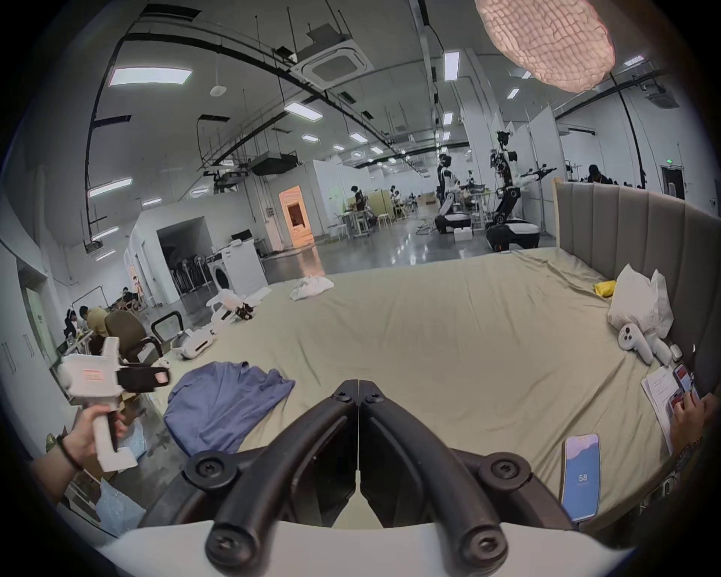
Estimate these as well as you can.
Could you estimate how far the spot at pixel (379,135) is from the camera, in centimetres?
It's roughly 634.5 centimetres from the lens.
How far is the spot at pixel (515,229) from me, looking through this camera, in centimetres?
It's roughly 202.2 centimetres from the lens.
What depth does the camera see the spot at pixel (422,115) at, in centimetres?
569.8 centimetres from the camera.
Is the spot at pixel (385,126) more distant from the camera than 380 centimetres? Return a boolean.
True
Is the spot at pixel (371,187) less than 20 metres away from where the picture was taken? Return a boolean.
True
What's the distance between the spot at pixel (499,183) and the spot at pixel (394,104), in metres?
Around 6.354 metres, point to point.
